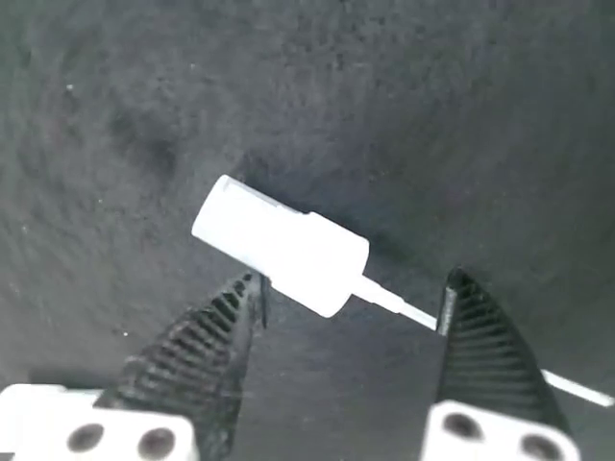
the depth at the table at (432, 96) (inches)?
4.2 inches.

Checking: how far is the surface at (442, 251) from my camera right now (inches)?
4.9 inches.

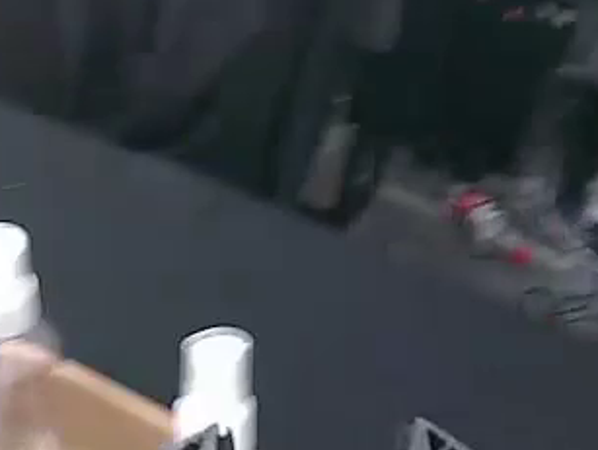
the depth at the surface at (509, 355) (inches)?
18.8 inches.

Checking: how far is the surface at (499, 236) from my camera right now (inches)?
58.1 inches.

